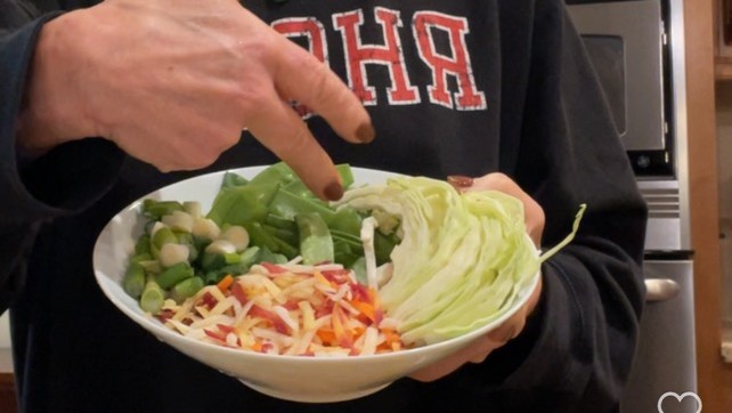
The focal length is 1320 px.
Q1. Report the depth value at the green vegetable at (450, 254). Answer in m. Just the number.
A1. 0.725

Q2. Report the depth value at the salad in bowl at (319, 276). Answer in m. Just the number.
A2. 0.681

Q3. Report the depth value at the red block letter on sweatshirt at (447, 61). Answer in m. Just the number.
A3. 0.870

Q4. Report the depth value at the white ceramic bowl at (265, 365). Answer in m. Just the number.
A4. 0.614

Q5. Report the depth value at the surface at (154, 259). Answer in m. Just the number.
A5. 0.700

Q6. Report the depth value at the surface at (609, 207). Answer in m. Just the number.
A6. 0.914

